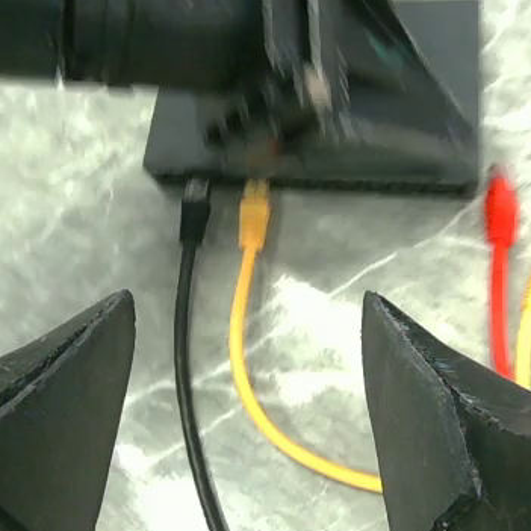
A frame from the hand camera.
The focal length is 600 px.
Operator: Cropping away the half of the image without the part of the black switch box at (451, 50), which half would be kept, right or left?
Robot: Right
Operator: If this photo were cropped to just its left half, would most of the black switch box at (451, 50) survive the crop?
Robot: No
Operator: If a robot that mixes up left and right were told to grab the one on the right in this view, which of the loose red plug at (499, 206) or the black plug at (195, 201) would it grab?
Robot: The black plug
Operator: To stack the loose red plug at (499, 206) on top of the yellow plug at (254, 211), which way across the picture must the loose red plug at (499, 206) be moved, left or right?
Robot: Left
